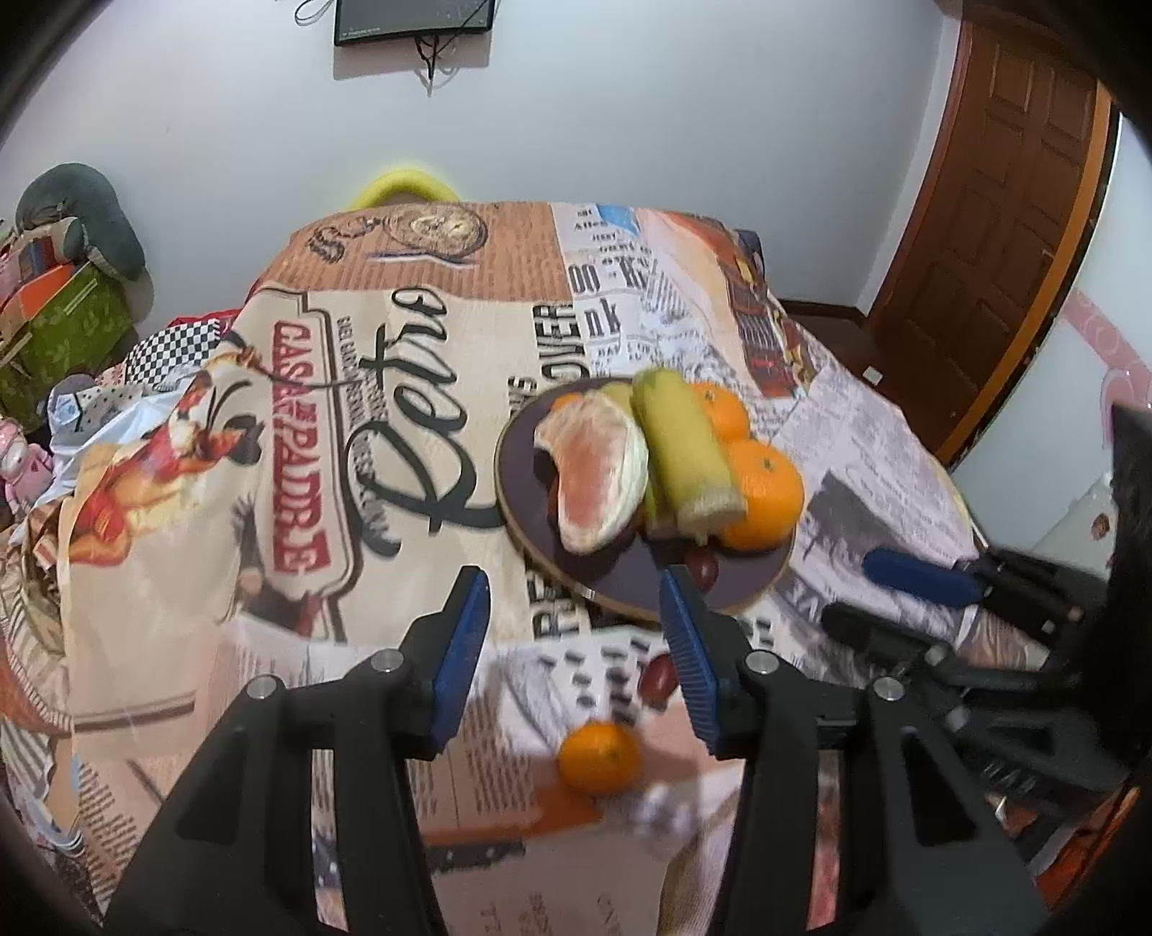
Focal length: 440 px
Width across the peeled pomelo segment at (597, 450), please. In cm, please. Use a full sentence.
The real-world width of the peeled pomelo segment at (597, 450) is close to 4.2 cm.
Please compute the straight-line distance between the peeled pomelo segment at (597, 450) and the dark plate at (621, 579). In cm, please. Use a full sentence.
In the real scene, the peeled pomelo segment at (597, 450) and the dark plate at (621, 579) are separated by 7.2 cm, point to point.
